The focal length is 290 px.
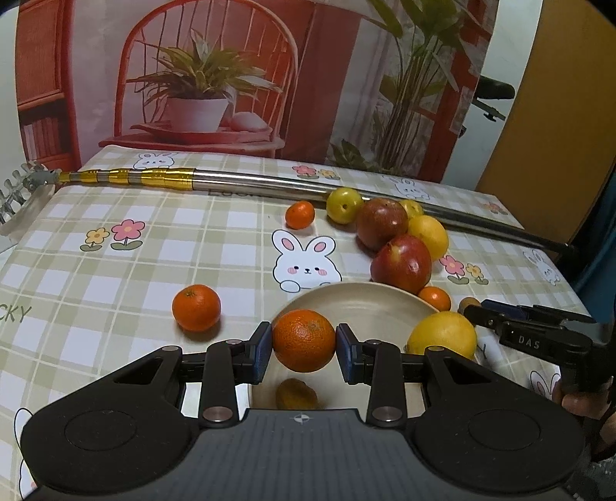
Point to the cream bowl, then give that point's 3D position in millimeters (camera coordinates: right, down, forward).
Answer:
(358, 301), at (52, 37, 261)

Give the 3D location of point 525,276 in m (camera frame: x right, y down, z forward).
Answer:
(0.378, 0.025, 0.381)

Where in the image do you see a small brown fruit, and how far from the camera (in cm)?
(295, 393), 17.4 cm

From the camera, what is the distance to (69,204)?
29.9cm

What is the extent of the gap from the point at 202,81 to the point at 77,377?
1.976ft

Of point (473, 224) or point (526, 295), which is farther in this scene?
point (473, 224)

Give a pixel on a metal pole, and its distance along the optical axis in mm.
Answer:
(269,184), 374 mm

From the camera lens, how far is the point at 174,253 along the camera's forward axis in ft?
0.92

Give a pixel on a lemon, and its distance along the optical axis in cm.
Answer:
[442,334], 19.9 cm

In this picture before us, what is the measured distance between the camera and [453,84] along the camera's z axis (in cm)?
59.9

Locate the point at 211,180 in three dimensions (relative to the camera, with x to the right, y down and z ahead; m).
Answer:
(-0.120, -0.107, 0.361)

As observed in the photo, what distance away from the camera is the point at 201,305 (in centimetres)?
21.0

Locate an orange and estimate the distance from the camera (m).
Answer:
(304, 340), 0.141 m

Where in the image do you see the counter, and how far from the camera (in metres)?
(115, 277), 0.239 metres

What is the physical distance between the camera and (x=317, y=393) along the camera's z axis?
0.20 meters

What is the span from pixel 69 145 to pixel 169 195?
0.48 metres

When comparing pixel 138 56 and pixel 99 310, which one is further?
pixel 138 56

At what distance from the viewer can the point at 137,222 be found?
301mm

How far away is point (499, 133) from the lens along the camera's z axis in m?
0.97

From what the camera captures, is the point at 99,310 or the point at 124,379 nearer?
the point at 124,379

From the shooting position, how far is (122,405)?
55 mm

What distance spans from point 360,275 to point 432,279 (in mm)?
99

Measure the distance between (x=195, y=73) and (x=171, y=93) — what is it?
0.07 m
